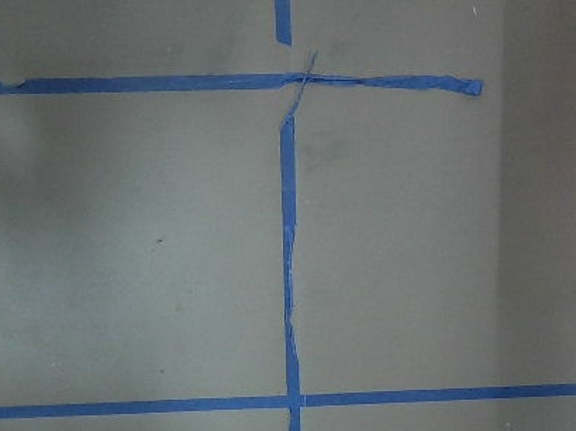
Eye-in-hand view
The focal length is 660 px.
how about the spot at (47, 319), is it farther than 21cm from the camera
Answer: Yes
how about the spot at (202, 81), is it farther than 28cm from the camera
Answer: Yes
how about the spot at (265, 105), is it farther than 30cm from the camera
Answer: Yes
